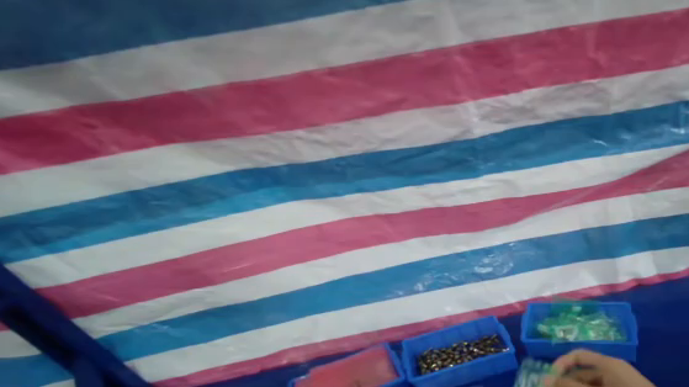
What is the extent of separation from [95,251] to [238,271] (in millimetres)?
174

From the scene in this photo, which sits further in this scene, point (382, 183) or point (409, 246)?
point (409, 246)

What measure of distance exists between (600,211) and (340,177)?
0.411 m

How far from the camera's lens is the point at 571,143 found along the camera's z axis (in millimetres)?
473

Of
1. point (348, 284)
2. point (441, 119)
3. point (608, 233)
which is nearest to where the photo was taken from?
point (441, 119)

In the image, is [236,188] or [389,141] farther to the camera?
[236,188]

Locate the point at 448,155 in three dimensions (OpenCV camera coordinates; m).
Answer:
(0.134, -0.068, 0.501)

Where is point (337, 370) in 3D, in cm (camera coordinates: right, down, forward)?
(-1.2, 32.0, 52.3)

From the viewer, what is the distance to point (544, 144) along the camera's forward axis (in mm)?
481

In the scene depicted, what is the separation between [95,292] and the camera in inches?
25.98

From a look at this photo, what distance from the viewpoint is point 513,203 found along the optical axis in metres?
0.536

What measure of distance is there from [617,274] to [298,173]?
0.540 meters

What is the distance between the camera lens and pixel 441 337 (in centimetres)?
53.5

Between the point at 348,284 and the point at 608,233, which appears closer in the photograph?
the point at 608,233

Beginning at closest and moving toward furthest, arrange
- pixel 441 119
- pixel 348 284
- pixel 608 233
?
pixel 441 119 < pixel 608 233 < pixel 348 284

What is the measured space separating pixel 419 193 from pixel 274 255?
0.262 m

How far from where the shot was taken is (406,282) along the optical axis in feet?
2.126

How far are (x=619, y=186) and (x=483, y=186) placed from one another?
0.730 ft

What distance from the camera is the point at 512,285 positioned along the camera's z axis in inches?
22.80

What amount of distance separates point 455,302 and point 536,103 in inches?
16.48

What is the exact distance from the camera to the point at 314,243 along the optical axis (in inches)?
25.06

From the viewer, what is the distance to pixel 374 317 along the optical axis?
64.4cm

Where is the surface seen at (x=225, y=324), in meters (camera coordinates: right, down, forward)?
(-0.188, 0.286, 0.691)
